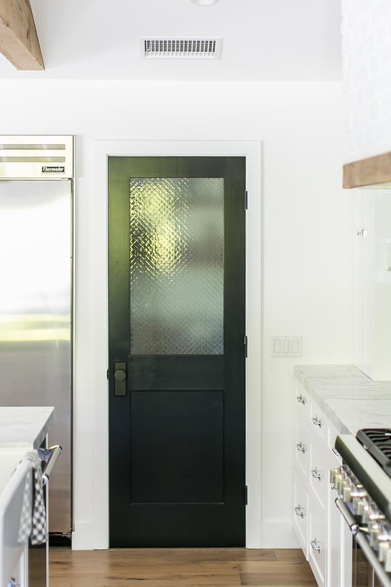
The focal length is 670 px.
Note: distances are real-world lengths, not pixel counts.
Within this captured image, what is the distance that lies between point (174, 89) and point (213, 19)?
79 cm

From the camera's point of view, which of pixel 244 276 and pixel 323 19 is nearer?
pixel 323 19

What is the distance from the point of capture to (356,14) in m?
1.98

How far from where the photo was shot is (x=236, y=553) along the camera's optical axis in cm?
364

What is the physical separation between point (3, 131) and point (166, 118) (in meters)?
0.87

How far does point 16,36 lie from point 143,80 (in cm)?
119

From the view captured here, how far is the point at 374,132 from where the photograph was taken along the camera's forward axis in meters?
1.85

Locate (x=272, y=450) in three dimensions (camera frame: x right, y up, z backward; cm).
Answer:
(41, -84, -369)

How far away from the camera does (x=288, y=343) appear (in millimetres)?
3625

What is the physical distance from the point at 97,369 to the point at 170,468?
66cm

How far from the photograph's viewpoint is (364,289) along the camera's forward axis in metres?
3.44

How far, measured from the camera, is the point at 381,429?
2.44 m

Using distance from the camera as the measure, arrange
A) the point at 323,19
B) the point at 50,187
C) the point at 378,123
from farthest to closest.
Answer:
the point at 50,187 → the point at 323,19 → the point at 378,123

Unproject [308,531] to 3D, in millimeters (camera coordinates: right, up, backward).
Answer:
(541, -1129, -3306)

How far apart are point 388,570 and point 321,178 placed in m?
2.19

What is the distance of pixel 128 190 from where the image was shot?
3519 mm

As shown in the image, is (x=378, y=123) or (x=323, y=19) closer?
(x=378, y=123)

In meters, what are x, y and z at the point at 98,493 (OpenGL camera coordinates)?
(-0.51, -1.05, -3.63)

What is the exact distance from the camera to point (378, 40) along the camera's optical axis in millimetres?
1791

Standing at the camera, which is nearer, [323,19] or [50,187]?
[323,19]

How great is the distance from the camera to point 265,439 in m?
3.68

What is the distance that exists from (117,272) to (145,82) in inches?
40.0

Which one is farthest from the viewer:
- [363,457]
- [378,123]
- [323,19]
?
[323,19]
